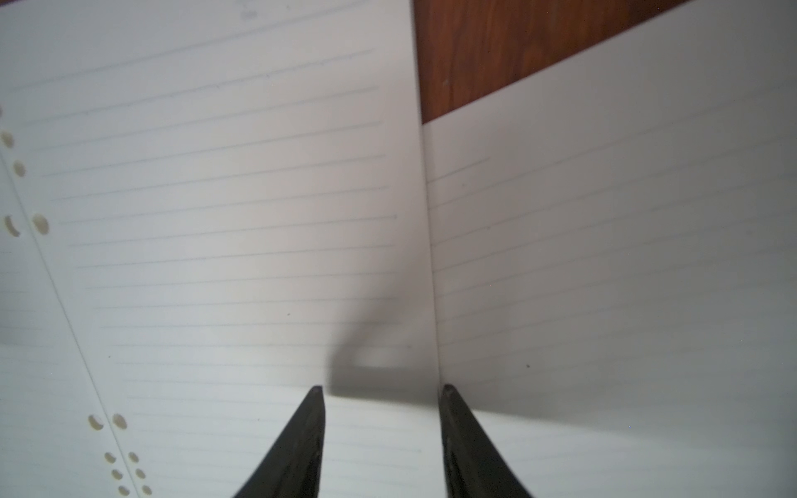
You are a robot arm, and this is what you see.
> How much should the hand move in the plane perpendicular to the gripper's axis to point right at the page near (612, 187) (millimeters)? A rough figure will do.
58 mm right and 68 mm up
